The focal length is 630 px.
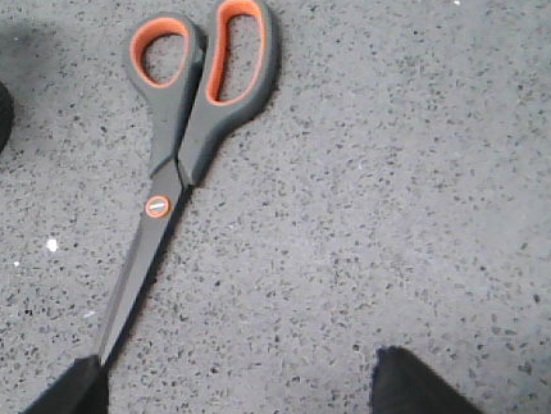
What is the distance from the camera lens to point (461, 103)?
0.908ft

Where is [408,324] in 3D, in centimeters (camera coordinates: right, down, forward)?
(5.0, 4.4, 23.8)

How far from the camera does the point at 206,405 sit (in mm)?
237

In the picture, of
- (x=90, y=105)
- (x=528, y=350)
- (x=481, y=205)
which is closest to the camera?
(x=528, y=350)

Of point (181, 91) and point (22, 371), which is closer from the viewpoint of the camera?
point (22, 371)

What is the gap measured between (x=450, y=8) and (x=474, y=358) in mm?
164

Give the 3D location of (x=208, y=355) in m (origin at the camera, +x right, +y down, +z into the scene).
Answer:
(-0.027, 0.059, 0.246)

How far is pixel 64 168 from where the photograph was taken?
30.0cm

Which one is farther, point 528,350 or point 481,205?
point 481,205

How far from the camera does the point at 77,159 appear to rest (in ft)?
0.989

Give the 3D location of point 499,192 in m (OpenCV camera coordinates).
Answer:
(0.089, -0.005, 0.255)

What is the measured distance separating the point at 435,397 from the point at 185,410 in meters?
0.164

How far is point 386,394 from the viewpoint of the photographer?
0.106 metres

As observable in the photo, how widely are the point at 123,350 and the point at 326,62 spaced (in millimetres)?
161

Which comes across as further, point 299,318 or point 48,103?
point 48,103

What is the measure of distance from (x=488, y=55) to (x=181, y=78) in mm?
139

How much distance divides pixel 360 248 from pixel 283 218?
0.035 metres

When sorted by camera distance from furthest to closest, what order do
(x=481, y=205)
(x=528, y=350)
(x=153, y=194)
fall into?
(x=153, y=194), (x=481, y=205), (x=528, y=350)

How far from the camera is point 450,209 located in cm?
25.6

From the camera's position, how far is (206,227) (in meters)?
0.272

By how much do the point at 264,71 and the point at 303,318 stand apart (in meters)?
0.116

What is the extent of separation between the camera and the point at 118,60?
326mm

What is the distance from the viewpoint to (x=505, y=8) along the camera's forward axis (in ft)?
0.967
